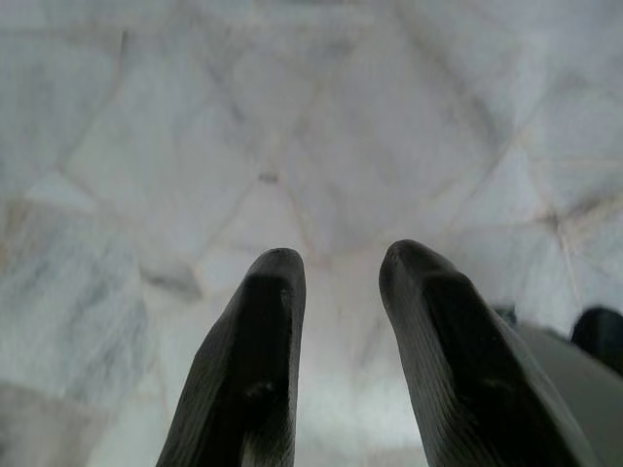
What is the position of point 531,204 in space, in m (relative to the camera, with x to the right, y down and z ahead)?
(0.349, -0.053, 0.636)

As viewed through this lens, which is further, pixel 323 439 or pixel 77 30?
pixel 77 30

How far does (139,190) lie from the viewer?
720mm

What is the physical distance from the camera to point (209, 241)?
0.69m

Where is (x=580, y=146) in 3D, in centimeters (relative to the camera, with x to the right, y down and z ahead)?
(43.0, -14.8, 63.4)

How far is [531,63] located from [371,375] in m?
0.58

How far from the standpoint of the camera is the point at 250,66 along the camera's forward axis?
0.69 m

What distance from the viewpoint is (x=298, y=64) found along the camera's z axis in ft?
2.23

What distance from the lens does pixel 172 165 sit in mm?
707

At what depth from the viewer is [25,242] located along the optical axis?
750 millimetres

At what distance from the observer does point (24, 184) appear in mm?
800

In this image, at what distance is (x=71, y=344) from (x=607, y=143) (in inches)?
38.39

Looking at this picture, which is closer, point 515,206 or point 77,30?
point 515,206

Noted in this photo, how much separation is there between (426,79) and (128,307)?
2.135 ft

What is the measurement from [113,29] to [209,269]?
0.57 metres

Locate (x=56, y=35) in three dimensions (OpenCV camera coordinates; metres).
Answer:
(-0.558, -0.439, 0.848)

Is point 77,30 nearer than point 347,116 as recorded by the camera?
No

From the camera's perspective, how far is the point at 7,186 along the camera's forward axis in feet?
2.64

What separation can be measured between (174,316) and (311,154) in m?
0.37

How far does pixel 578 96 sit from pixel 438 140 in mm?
236

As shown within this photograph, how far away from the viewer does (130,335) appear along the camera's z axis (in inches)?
27.38
